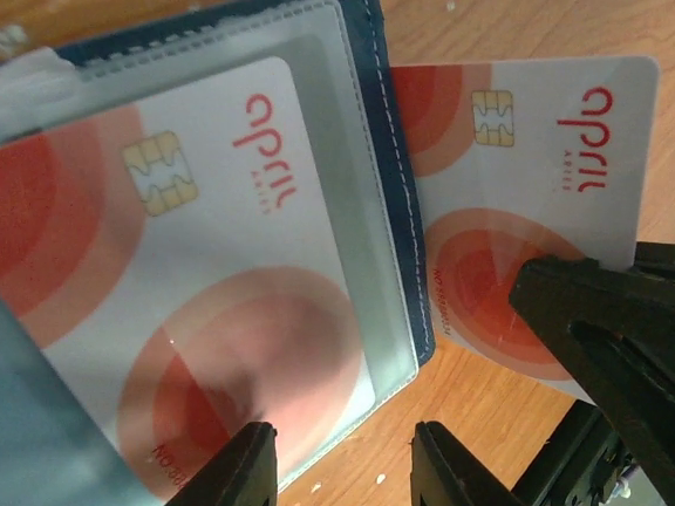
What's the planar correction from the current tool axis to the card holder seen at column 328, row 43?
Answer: Shift 0.003 meters left and 0.076 meters up.
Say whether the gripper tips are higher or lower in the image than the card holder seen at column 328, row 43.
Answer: The gripper tips are lower in the image.
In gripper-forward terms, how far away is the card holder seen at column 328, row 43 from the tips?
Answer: The card holder is 0.021 meters ahead.
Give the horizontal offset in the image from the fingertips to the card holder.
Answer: About 0.003 meters left, I think.
